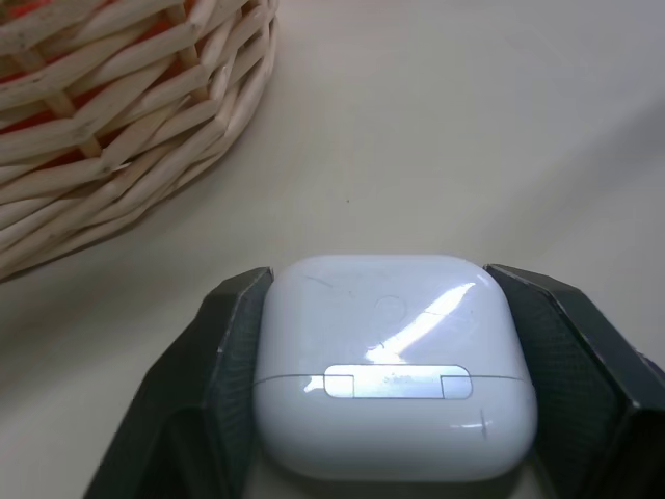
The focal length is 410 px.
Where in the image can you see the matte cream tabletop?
(447, 136)

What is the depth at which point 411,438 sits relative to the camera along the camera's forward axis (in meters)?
0.065

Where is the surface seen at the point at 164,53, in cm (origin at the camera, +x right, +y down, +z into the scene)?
(-4.3, -5.1, 10.4)

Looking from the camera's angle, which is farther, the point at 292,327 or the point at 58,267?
the point at 58,267

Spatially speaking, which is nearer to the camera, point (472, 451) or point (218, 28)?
point (472, 451)

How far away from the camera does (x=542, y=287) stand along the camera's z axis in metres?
0.077

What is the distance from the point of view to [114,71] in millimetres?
98

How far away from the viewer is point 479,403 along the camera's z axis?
0.067 meters

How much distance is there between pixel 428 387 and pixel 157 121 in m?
0.102

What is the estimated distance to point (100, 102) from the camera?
0.327ft

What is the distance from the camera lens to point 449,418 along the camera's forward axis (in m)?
0.066

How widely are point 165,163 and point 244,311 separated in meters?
0.073

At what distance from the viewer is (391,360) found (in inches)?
2.86

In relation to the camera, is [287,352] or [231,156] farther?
[231,156]

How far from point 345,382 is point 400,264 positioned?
0.031 meters

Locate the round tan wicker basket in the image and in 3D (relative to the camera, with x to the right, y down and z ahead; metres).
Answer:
(126, 136), at (-0.057, -0.032, 0.112)

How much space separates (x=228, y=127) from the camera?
0.142 meters

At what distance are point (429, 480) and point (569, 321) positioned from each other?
0.035m

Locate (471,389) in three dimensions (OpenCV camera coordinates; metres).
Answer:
(0.023, 0.023, 0.069)
